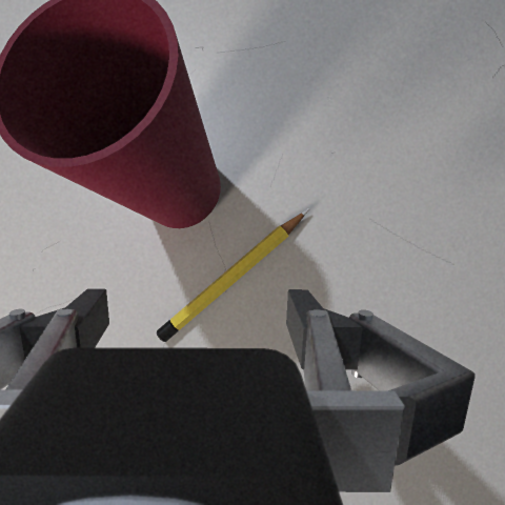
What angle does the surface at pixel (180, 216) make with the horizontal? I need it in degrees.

84 deg

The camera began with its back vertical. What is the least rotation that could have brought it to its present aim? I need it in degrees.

75 deg

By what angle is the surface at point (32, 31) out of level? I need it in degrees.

83 deg

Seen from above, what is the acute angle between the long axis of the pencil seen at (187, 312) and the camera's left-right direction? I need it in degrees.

40 deg

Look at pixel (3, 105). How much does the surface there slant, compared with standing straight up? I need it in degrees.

7 deg

